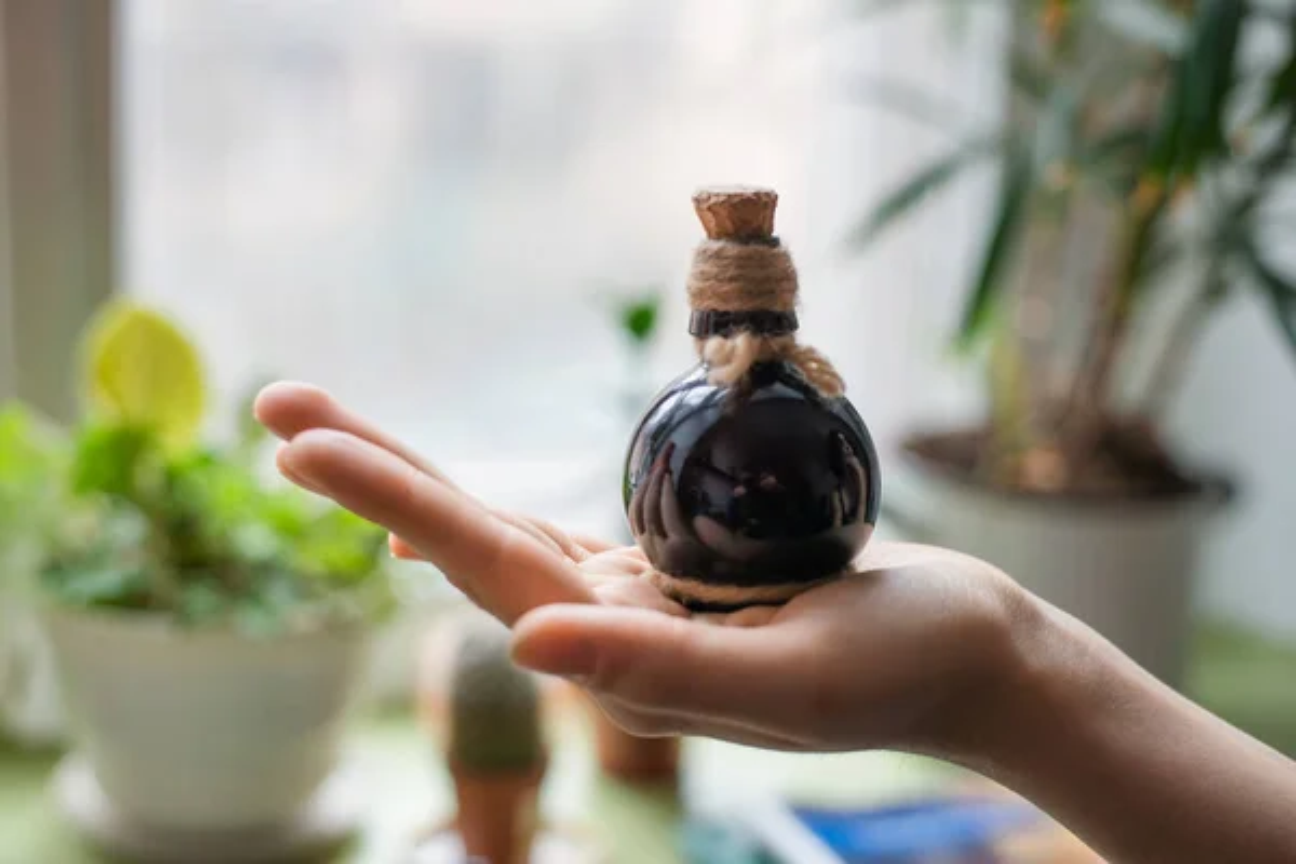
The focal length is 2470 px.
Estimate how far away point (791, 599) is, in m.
0.608
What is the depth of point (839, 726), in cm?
57.7
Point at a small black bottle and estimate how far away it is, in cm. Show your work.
Pixel: (750, 435)
Opposite edges: (741, 189), (754, 603)
Apparent span = √((754 - 741)² + (603 - 189)²) = 414 px
Real span ≈ 10.3 cm
Distance = focal length × real span / apparent span = 2470 × 10.3 / 414 = 61.5 cm
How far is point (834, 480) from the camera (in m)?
0.610
